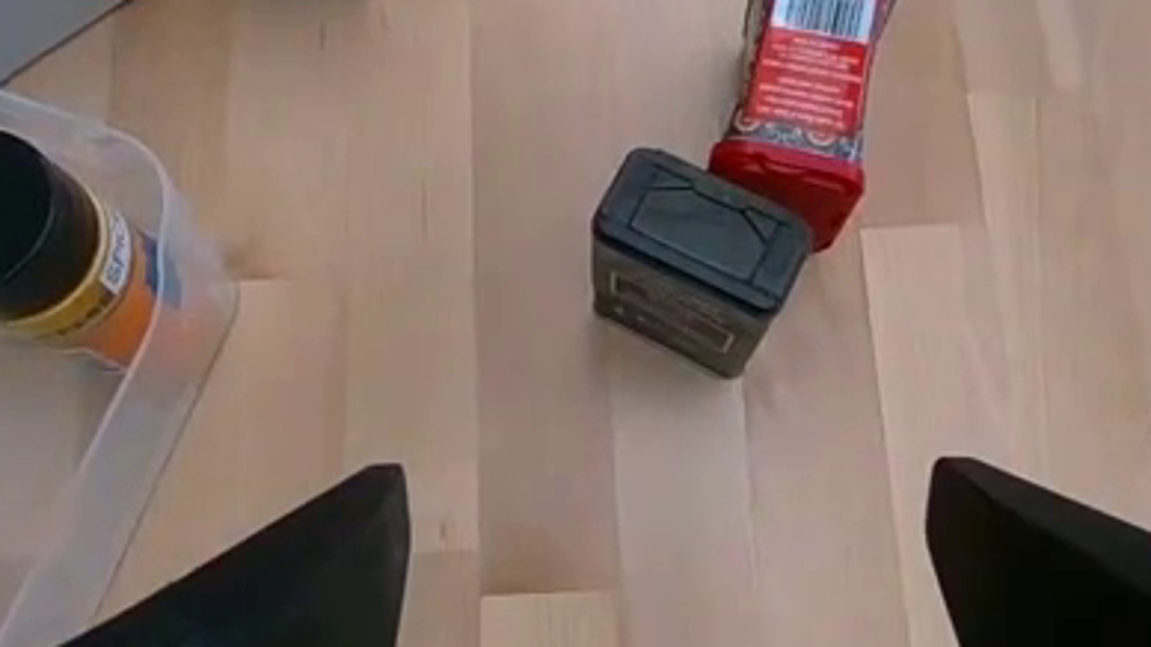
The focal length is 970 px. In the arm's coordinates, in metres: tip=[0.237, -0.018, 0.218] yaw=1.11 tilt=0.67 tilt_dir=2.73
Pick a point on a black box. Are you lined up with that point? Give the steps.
Black box: at (689, 256)
Going straight down, the gripper lands at: (631, 600)
Gap right in the image ≈ 0.016 m
Gap up in the image ≈ 0.087 m
Image right, in the arm's axes = (cos(yaw), sin(yaw)) = (cos(1.11), sin(1.11)) = (0.445, 0.896)
Image up, in the arm's axes = (-sin(yaw), cos(yaw)) = (-0.896, 0.445)
Move = gap right × image right + gap up × image up = 0.016 × (0.445, 0.896) + 0.087 × (-0.896, 0.445) = (-0.071, 0.053) m
Target = tip + move = (0.237, -0.018) + (-0.071, 0.053) = (0.166, 0.035) m
Distance to move = √((-0.071)² + 0.053²) = 0.089 m
Lined up (within 0.02 m)? 0.089 ≥ 0.02, so no
